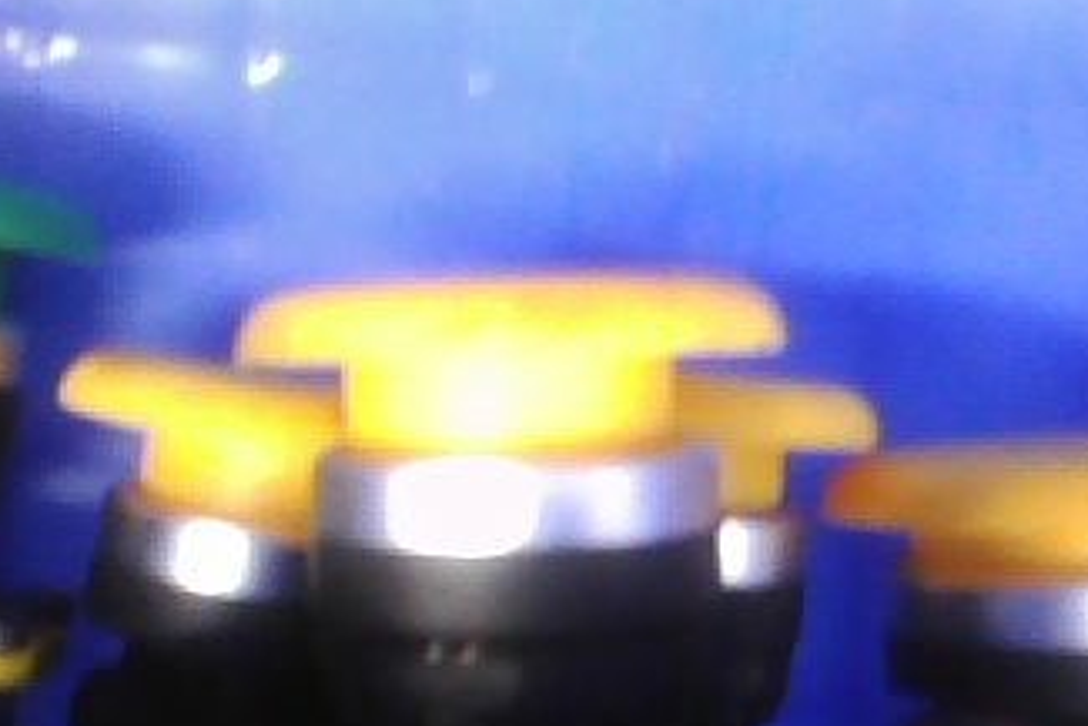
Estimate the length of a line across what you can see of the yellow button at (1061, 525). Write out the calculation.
Physical size ~ 1.2 cm
Opposite edges: (1055, 440), (1066, 580)
Size in pixels = sqrt((1066 - 1055)**2 + (580 - 440)**2) = 140 px
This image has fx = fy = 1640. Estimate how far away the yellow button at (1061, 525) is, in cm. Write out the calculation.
Depth = focal length * physical size / size in pixels = 1640 * 1.2 / 140 = 14.1 cm
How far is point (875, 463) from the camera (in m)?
0.142
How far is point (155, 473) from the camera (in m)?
0.139
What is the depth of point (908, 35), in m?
0.166
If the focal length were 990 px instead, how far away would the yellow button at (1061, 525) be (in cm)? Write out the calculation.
Depth = focal length * physical size / size in pixels = 990 * 1.2 / 140 = 8.5 cm
